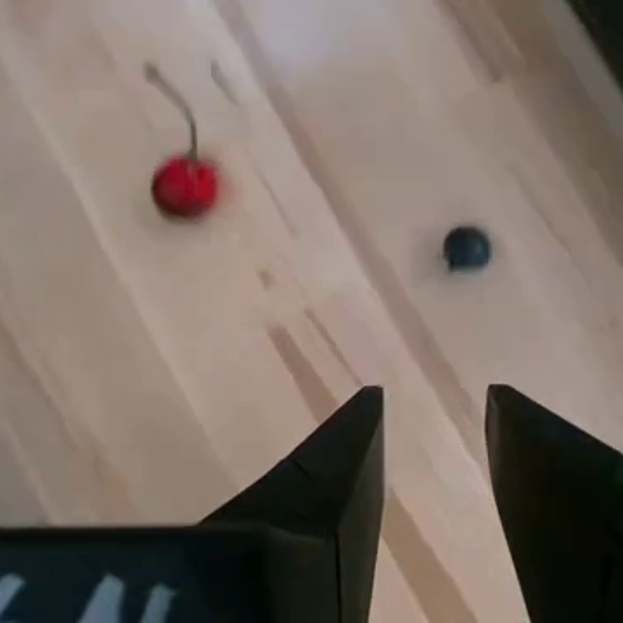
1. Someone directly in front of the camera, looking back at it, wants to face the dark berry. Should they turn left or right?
left
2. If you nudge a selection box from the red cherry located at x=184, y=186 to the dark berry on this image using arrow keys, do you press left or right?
right
